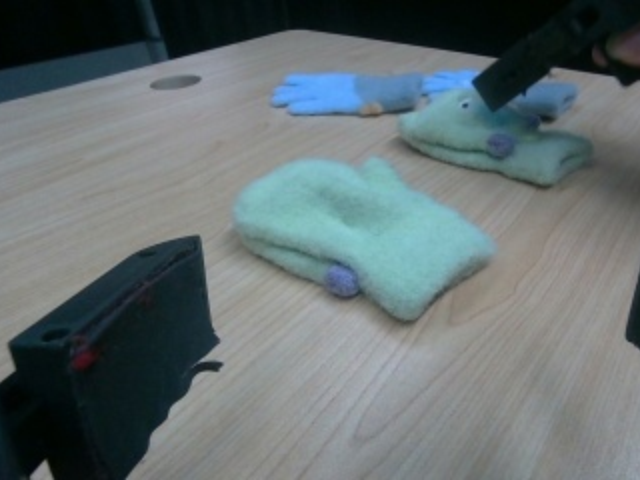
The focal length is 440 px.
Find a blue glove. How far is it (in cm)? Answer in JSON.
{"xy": [315, 95], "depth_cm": 37.0}
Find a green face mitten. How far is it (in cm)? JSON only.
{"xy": [333, 219], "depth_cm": 19.8}
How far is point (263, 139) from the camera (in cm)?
32.0
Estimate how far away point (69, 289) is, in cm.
19.2
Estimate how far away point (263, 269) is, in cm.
20.1
